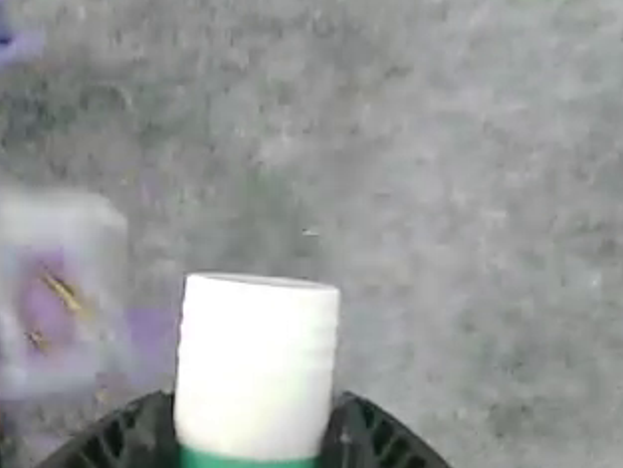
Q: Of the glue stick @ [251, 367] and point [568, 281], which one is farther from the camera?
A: Looking at point [568, 281] and the glue stick @ [251, 367], the one further back is point [568, 281].
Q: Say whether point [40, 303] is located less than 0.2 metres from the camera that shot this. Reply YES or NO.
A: NO
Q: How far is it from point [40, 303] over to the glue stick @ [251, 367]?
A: The glue stick @ [251, 367] lies at a distance from point [40, 303] of about 0.155 metres.
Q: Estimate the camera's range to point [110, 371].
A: Point [110, 371] sits 0.250 metres from the camera.
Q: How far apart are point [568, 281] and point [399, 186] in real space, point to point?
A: The distance from point [568, 281] to point [399, 186] is 0.051 metres.
